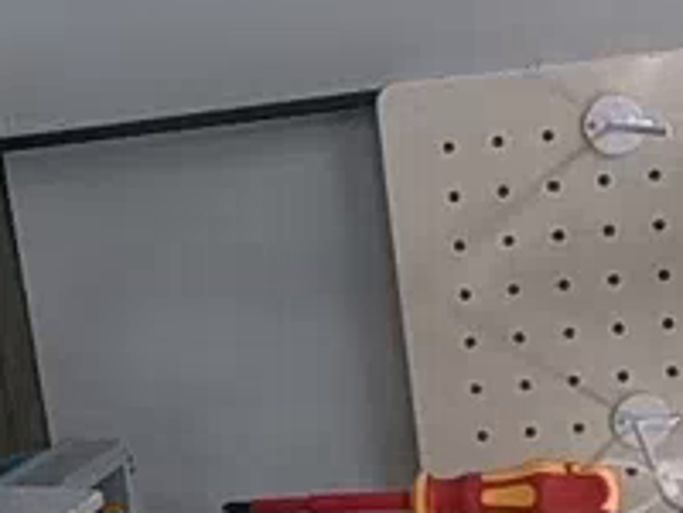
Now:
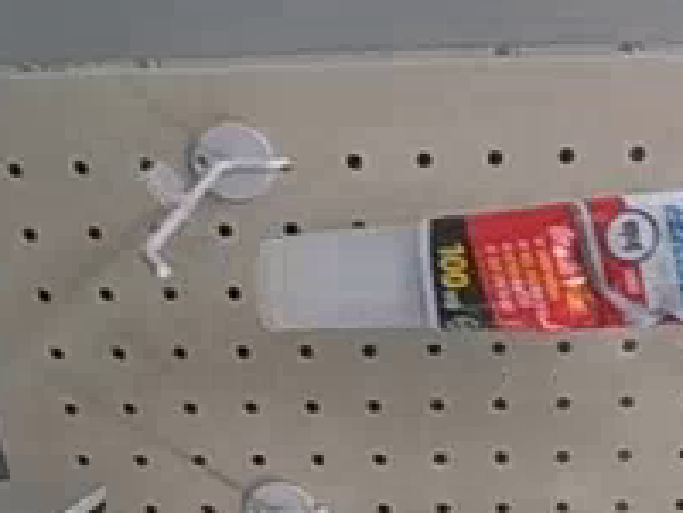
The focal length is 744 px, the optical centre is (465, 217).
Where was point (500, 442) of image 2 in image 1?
out of view
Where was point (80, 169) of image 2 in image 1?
[497, 142]
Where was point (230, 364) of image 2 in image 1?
[602, 291]
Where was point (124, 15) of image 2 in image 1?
[517, 39]
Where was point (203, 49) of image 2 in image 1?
[573, 57]
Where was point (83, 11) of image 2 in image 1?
[488, 39]
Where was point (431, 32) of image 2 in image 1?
out of view
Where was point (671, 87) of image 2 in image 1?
out of view
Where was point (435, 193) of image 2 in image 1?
out of view
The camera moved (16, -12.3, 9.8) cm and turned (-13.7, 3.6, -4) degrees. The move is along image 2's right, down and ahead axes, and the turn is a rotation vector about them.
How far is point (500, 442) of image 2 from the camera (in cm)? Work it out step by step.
Same point in image 1: out of view, so can't triangulate
Depth: about 34.6 cm
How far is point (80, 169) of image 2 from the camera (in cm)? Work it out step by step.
Same point in image 1: (497, 142)
Lens distortion: small
With the camera's turn undone = (497, 142) rotated by (13.7, -3.6, 4) degrees = (462, -45)
Parallax in x = 462 - 80 = 382 px
Pixels from centre = 462 - 465 = -3 px
Depth = (focal length * move right - pixels from centre * move ahead) / parallax = (744 * 16 - (-3) * 9.8) / 382 = (11904 - (-29.4)) / 382 = 11933.4 / 382 = 31.2 cm
